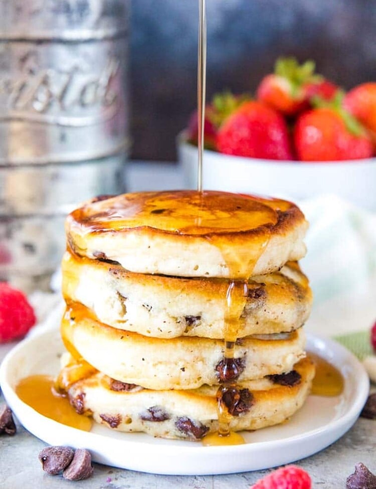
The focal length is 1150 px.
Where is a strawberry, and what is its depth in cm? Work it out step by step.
Position in the image: (254, 133)
Edges: (219, 128), (289, 138)
Size in the image = √((289 - 219)² + (138 - 128)²) = 71 px
Actual size ≈ 3.8 cm
Depth = focal length · actual size / size in the image = 1150 · 3.8 / 71 = 61.5 cm
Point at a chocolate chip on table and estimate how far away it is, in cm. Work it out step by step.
Position in the image: (55, 459)
Edges: (41, 465), (73, 451)
Size in the image = √((73 - 41)² + (465 - 451)²) = 35 px
Actual size ≈ 1.1 cm
Depth = focal length · actual size / size in the image = 1150 · 1.1 / 35 = 36.1 cm
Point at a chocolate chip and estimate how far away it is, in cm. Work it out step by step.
Position in the image: (286, 378)
Edges: (268, 378), (301, 378)
Size in the image = 301 - 268 = 33 px
Actual size ≈ 1.1 cm
Depth = focal length · actual size / size in the image = 1150 · 1.1 / 33 = 38.3 cm
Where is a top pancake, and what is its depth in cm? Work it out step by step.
Position in the image: (190, 232)
Edges: (65, 226), (302, 236)
Size in the image = √((302 - 65)² + (236 - 226)²) = 237 px
Actual size ≈ 7.8 cm
Depth = focal length · actual size / size in the image = 1150 · 7.8 / 237 = 37.8 cm
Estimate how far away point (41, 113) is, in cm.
55.1
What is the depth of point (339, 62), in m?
0.728
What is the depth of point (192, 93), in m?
0.746
